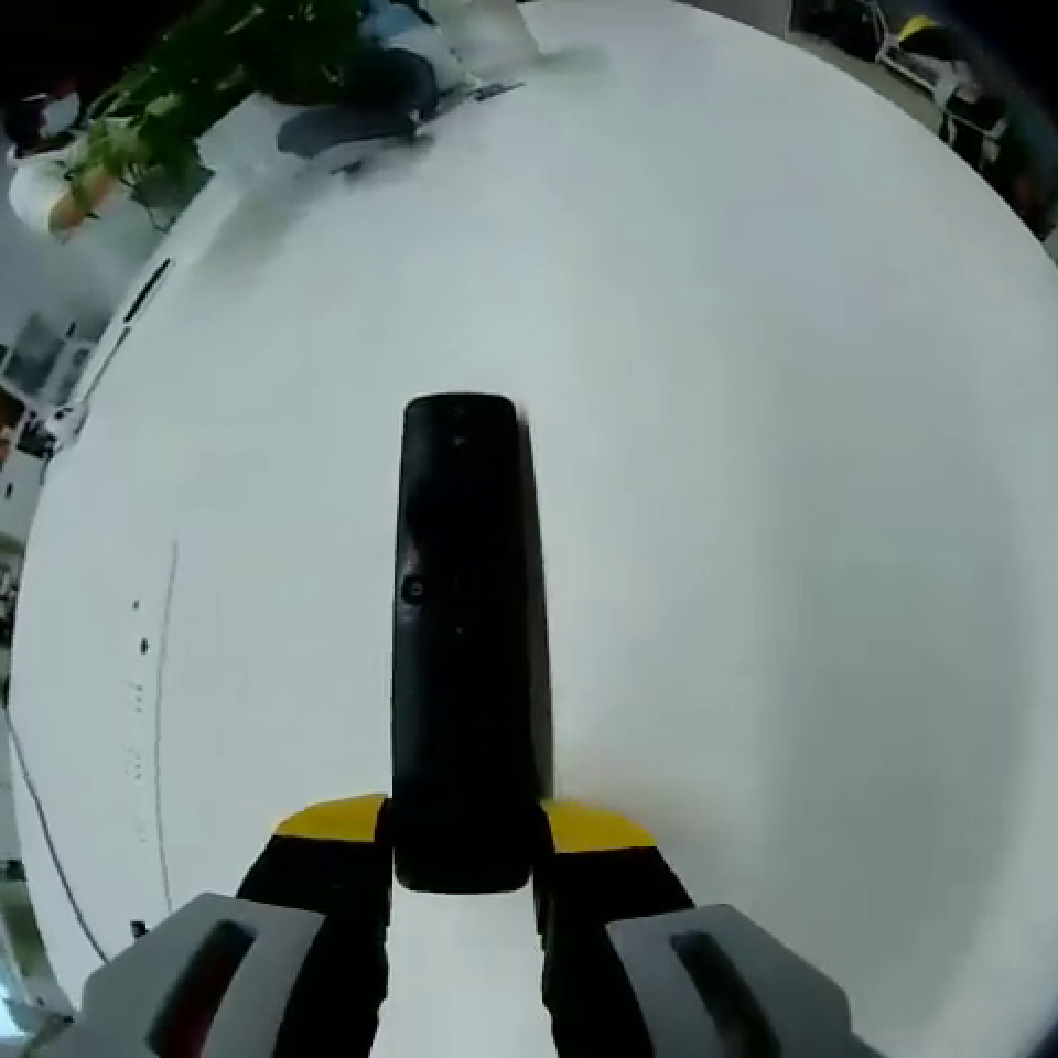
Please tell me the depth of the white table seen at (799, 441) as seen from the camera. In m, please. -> Approx. 0.116 m
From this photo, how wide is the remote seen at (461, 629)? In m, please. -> Approx. 0.036 m
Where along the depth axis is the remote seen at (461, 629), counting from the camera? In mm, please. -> Approx. 123 mm
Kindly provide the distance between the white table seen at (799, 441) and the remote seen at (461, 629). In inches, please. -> Approx. 4.7 in
